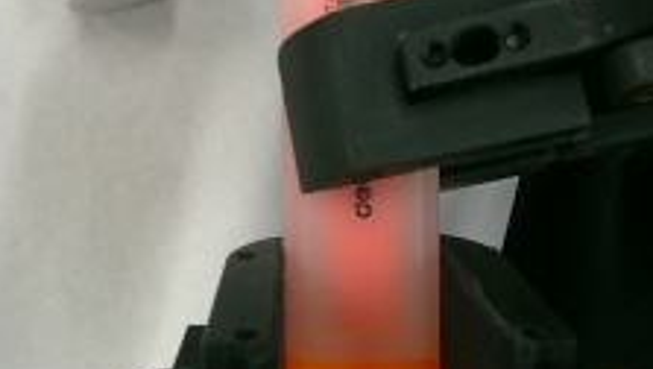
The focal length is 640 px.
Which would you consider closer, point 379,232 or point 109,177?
point 379,232

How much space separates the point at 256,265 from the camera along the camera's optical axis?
0.283 feet

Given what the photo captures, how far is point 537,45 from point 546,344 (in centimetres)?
3.4

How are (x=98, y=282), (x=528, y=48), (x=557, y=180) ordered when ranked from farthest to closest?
(x=557, y=180)
(x=98, y=282)
(x=528, y=48)

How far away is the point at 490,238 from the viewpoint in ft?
0.654

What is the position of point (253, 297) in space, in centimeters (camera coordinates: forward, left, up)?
(7.7, 0.9, -1.4)

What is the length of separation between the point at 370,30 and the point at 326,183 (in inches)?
0.74

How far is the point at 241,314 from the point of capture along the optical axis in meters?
0.073

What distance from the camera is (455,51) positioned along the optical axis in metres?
0.076

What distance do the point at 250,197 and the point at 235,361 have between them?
0.113 m

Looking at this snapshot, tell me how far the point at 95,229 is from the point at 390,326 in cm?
10.8

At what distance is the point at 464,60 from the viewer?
7.7 cm

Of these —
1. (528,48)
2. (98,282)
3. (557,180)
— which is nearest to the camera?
(528,48)

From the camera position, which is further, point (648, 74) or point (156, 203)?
point (156, 203)

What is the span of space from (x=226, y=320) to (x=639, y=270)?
0.183m

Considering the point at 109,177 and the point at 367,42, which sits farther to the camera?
the point at 109,177

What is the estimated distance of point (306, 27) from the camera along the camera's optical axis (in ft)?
0.263

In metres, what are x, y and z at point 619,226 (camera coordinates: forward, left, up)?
(0.211, -0.096, -0.014)

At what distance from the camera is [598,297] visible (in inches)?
8.24

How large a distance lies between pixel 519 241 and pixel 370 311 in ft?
0.431

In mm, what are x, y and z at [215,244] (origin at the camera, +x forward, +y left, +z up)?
(175, 31, -17)

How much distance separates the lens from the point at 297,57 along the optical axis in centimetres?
8.2

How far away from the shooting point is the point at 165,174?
0.172 m
